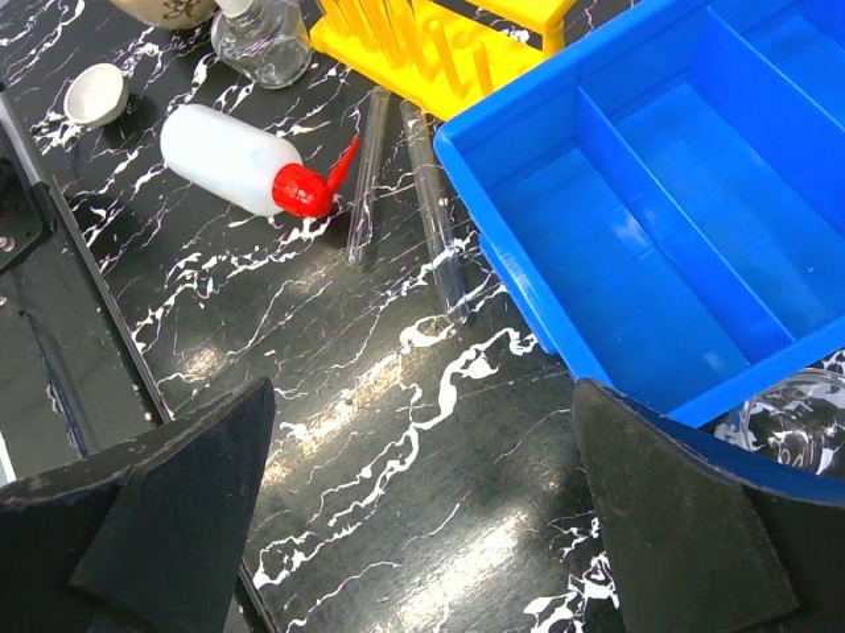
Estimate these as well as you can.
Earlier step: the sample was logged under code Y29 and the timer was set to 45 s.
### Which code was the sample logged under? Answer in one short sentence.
The sample was logged under code Y29.

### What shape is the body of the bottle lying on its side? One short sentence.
It is roughly cylindrical.

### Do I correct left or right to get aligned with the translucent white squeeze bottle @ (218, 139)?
left

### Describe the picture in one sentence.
Gripper fingers reach over a black marbled surface holding a blue divided tray, a white bottle with a red cap, two clear tubes, a yellow rack and some other containers.

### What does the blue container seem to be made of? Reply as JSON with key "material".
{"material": "plastic"}

